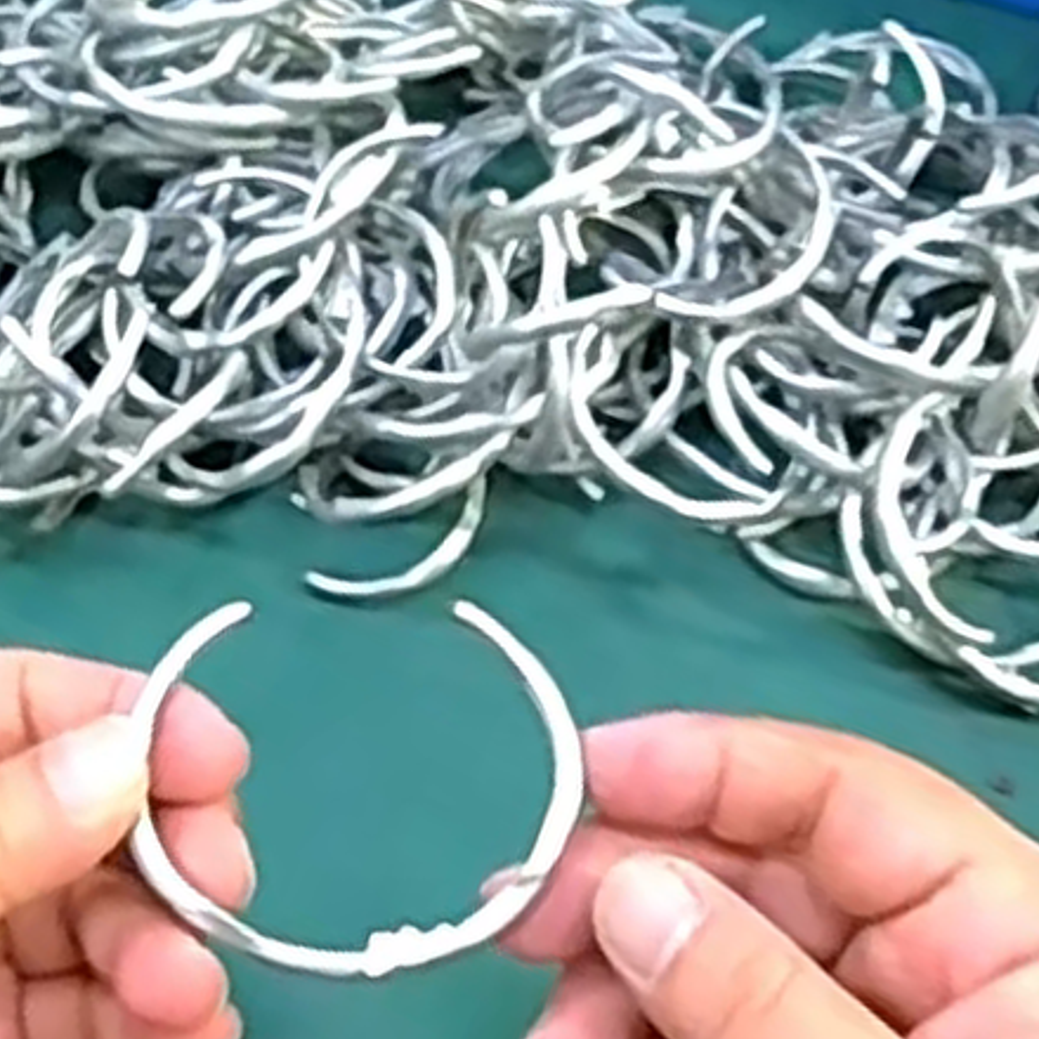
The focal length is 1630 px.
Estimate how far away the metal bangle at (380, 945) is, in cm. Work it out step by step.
Edge pixels: (133, 826), (579, 823)
Actual size: about 6.6 cm
Size in the image = sqrt((579 - 133)^2 + (826 - 823)^2) = 446 px
Distance = focal length * actual size / size in the image = 1630 * 6.6 / 446 = 24.1 cm
